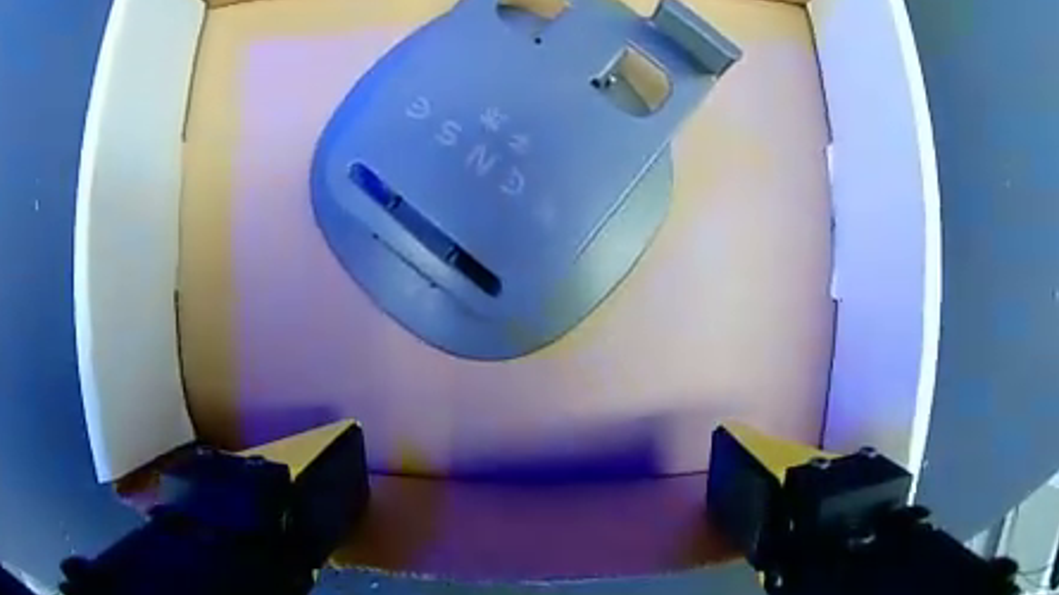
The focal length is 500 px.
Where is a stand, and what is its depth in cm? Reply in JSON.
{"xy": [500, 158], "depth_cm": 9.4}
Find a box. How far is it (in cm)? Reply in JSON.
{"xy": [132, 217], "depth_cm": 10.0}
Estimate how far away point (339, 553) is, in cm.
8.2
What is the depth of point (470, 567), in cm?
8.4
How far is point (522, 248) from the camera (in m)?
0.096
